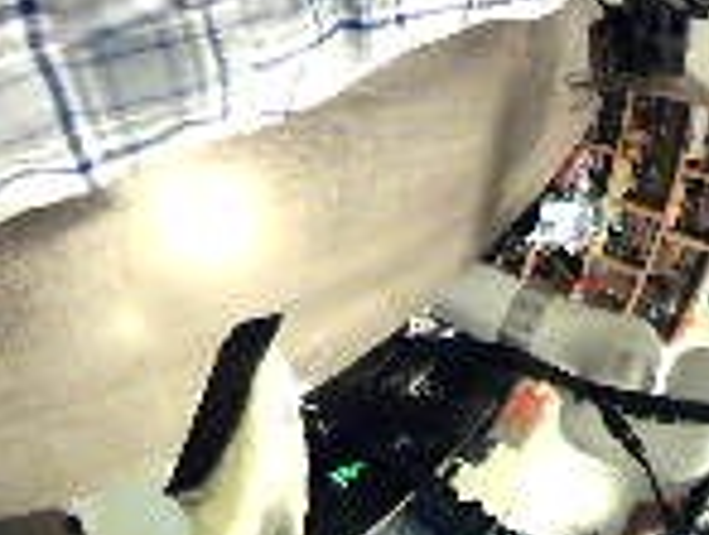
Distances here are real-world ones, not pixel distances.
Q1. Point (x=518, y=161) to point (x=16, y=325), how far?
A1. 426 mm

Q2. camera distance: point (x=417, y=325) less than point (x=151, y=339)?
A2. No

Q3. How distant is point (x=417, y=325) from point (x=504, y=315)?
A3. 128 mm

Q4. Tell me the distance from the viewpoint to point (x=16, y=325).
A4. 98 mm

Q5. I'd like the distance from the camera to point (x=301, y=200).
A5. 164 mm

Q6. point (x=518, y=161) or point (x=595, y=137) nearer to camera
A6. Point (x=518, y=161)

